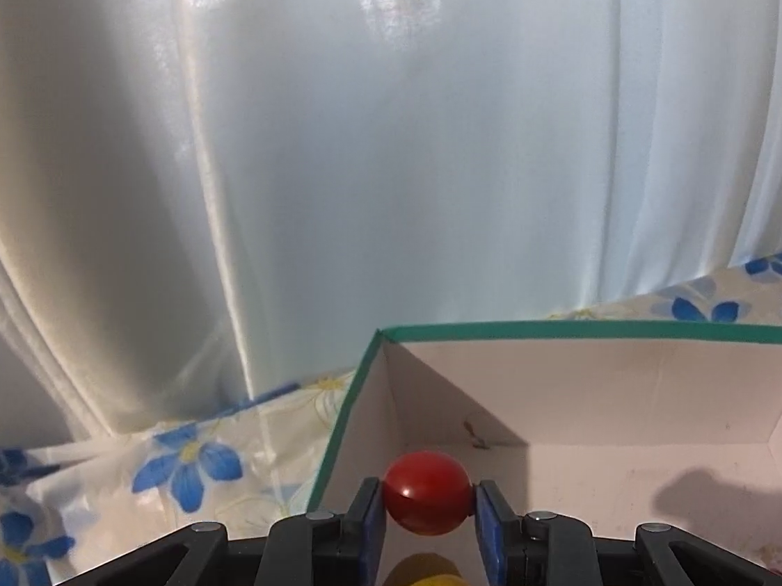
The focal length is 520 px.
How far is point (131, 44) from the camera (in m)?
0.224
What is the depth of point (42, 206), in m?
0.249
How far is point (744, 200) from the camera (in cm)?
43.5
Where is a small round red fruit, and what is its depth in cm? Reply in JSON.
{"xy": [426, 486], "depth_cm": 13.2}
